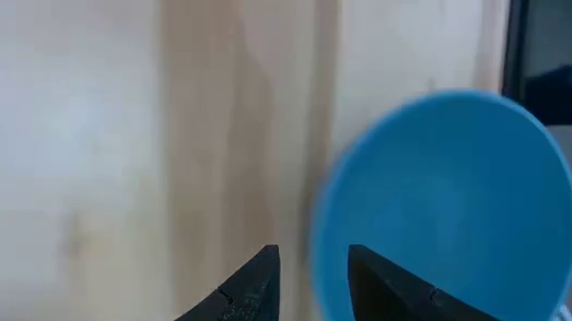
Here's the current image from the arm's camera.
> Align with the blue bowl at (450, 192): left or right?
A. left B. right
B
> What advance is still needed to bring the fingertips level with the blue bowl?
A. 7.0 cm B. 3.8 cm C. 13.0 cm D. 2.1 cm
C
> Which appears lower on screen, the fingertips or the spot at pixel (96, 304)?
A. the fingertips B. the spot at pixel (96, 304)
B
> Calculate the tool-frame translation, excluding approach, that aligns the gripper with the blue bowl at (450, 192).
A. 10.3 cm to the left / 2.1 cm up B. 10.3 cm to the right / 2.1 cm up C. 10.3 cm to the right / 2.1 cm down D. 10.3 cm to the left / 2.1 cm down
C
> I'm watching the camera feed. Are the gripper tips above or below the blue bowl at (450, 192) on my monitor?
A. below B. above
A
